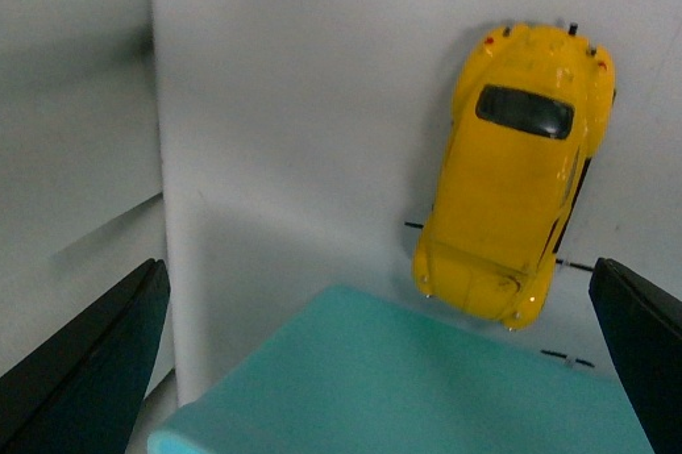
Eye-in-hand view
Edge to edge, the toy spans 41 mm.
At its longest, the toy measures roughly 102 mm.
